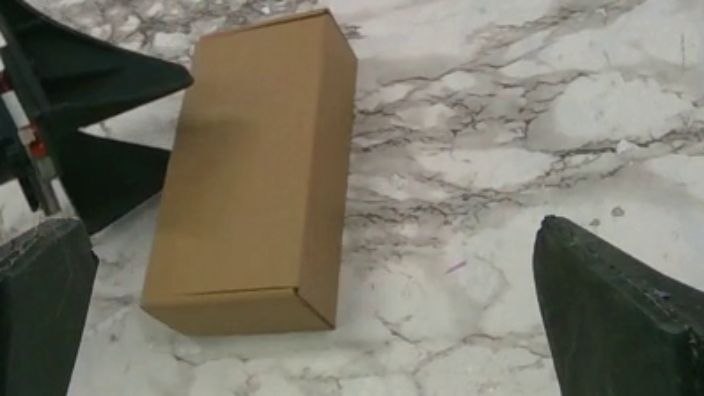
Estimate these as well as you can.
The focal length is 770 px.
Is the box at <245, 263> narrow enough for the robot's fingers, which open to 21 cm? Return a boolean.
True
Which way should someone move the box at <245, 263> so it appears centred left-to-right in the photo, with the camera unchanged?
right
